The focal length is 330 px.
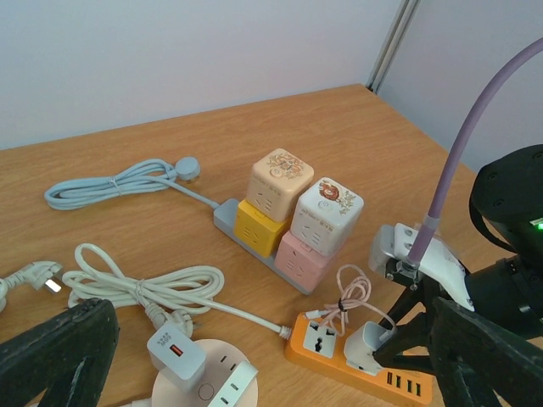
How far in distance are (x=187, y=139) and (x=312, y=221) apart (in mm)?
345

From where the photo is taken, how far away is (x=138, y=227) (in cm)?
45.8

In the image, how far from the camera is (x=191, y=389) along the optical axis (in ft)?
1.028

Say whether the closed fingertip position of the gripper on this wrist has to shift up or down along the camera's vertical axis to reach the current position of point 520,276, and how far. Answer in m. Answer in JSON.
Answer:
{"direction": "down", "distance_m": 0.020}

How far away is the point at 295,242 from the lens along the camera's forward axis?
37.9 centimetres

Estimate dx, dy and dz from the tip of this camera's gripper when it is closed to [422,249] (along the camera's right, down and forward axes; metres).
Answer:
(0.106, 0.000, 0.134)

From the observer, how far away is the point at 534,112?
0.612m

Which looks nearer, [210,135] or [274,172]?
[274,172]

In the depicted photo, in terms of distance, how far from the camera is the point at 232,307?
405mm

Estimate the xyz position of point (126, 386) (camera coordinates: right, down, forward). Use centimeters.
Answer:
(-14.3, 18.6, 33.1)

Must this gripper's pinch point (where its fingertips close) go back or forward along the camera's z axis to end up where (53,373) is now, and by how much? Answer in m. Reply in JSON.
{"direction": "back", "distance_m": 0.026}

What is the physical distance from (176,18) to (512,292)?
546mm

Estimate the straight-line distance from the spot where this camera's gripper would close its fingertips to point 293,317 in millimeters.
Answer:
335

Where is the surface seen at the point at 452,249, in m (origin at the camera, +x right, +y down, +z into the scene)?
(0.296, 0.078, 0.531)

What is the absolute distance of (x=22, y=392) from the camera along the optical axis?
0.201 ft

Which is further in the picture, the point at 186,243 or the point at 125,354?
the point at 186,243

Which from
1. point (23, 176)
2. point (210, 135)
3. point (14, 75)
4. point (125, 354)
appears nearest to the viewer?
point (125, 354)

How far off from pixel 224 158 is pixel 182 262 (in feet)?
0.710

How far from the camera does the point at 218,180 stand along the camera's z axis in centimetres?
54.6

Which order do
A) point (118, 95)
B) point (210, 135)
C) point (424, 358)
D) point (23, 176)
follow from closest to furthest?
point (424, 358) → point (23, 176) → point (118, 95) → point (210, 135)

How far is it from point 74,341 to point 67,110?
55.5 centimetres

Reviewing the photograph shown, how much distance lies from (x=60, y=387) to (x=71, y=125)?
0.566 metres

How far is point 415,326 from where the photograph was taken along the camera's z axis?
0.269 meters

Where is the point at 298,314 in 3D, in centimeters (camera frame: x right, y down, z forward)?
(3.7, 14.1, 41.4)

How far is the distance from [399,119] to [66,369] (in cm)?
82.1

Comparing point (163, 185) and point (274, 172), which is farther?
point (163, 185)

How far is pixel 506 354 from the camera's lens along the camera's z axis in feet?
0.211
